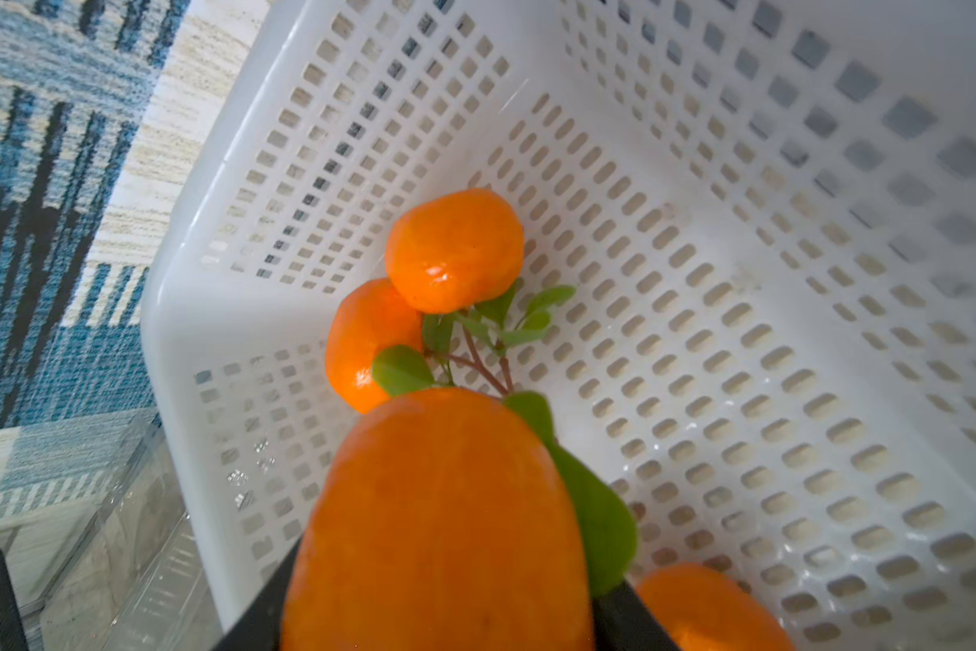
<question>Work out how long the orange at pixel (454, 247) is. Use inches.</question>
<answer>It's about 2.3 inches long.</answer>
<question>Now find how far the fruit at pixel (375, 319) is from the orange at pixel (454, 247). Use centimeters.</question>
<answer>Roughly 5.3 centimeters in a straight line.</answer>
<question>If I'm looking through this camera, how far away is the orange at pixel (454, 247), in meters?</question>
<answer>Roughly 0.155 meters from the viewpoint.</answer>
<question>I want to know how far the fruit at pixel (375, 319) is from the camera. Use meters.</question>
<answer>I'd estimate 0.183 meters.</answer>
